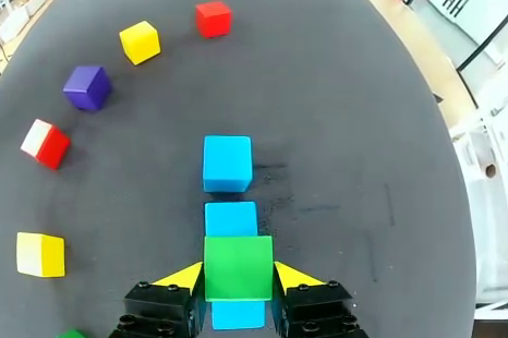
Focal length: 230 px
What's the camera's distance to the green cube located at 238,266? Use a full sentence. The z-distance from the camera to the green cube located at 238,266 is 9.1cm.
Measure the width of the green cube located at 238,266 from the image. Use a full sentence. A grasp on the green cube located at 238,266 requires a jaw opening of about 2.8cm.
